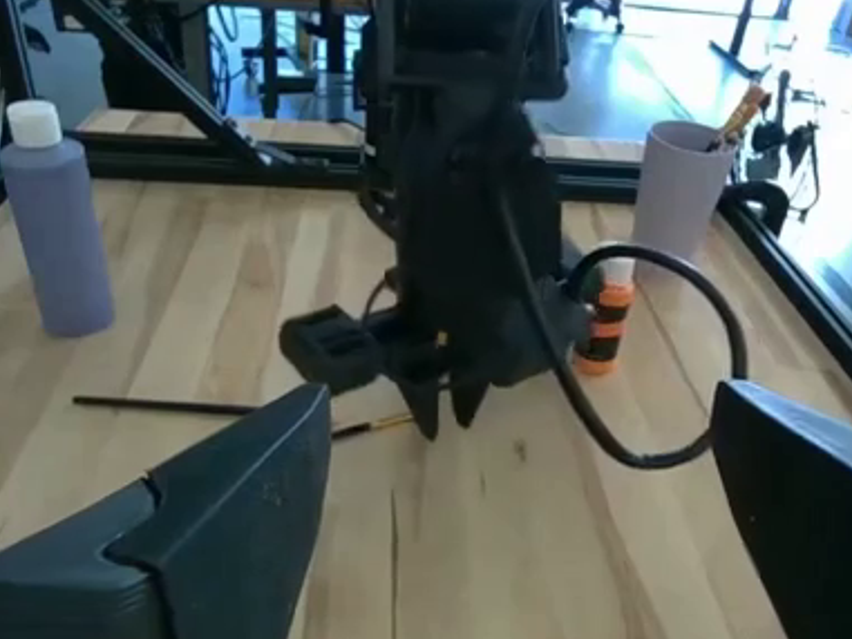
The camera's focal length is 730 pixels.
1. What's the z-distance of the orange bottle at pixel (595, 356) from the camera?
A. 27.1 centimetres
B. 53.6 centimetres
B. 53.6 centimetres
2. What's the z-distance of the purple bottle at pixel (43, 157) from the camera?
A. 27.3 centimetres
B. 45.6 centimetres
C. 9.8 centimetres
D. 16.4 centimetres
B. 45.6 centimetres
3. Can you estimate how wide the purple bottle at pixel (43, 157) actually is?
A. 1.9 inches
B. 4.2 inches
A. 1.9 inches
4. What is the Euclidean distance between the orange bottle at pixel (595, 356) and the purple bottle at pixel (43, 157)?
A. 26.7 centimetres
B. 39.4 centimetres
B. 39.4 centimetres
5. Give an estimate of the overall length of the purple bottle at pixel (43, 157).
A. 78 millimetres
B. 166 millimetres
B. 166 millimetres
